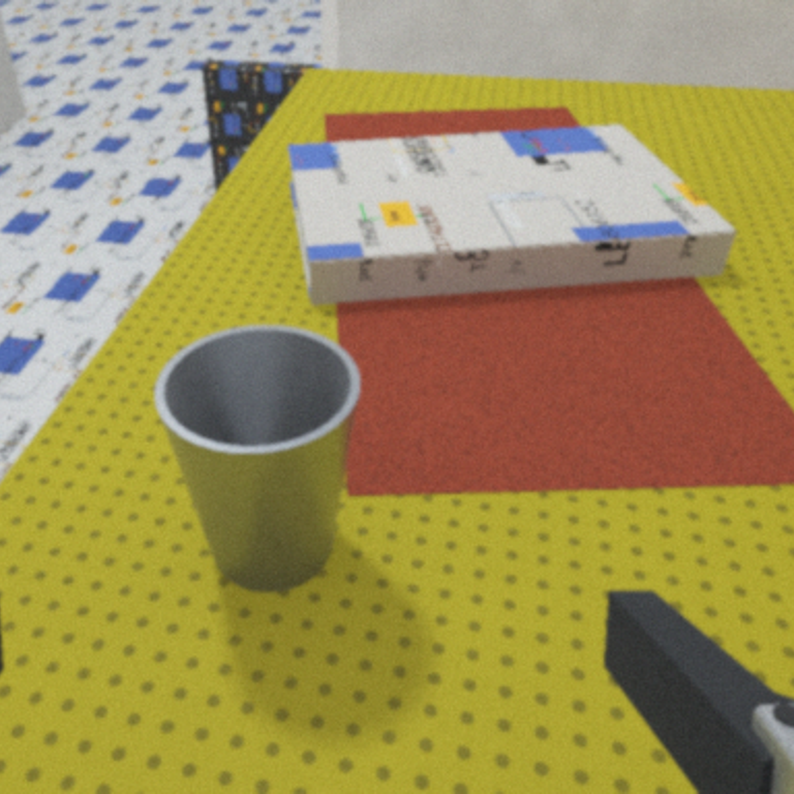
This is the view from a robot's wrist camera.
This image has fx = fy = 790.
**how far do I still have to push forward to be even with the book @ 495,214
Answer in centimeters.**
I'd say 35.9 cm.

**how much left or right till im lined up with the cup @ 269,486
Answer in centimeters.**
I'd say 1.1 cm to the left.

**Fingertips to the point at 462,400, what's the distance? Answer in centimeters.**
I estimate 26.3 cm.

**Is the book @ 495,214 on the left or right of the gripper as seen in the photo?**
My answer: right.

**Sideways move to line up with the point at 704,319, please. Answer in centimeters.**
22.0 cm to the right, roughly.

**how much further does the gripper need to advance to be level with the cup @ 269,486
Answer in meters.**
0.117 m or so.

